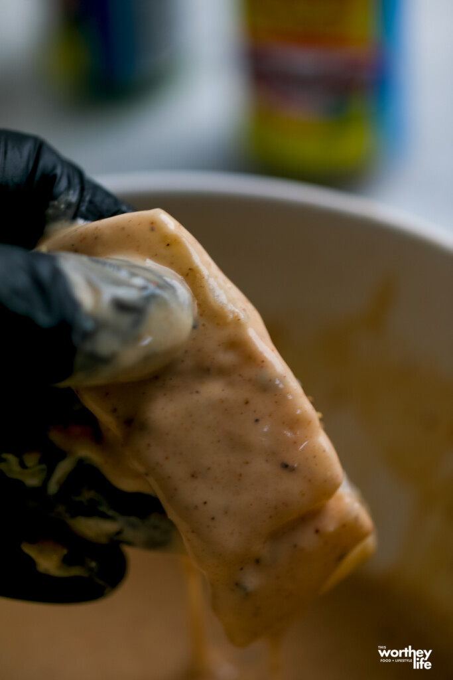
**Question:** Now find how far point (x=88, y=337) is from the battered fish fillet @ (x=227, y=443).
**Answer:** Approximately 1.6 inches.

**Question:** How far apart, point to point, are point (x=61, y=461) and point (x=381, y=498)?
**Answer:** Approximately 5.0 inches.

**Question:** Is it point (x=381, y=498) or point (x=61, y=461) that's closer to the camera?
**Answer:** Point (x=61, y=461).

**Question:** Please verify whether the lens is less than 15 inches from point (x=88, y=337).
**Answer:** Yep.

